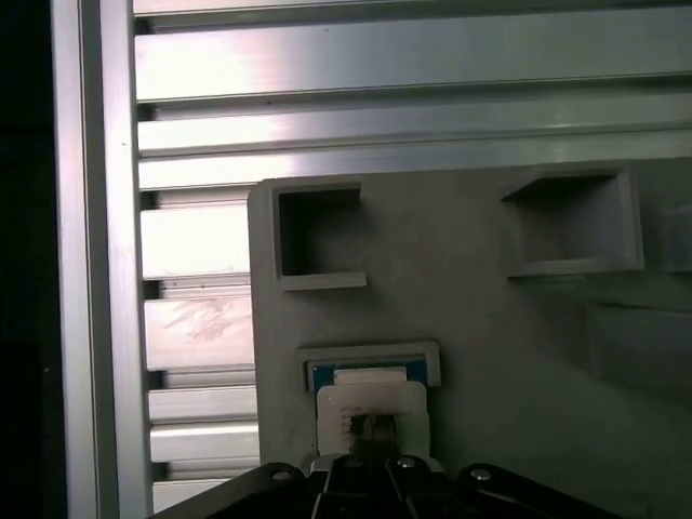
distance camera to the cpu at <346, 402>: 16.5 centimeters
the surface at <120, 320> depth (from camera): 18.8 centimeters
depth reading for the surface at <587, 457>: 17.9 centimeters
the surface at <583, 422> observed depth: 18.0 centimeters
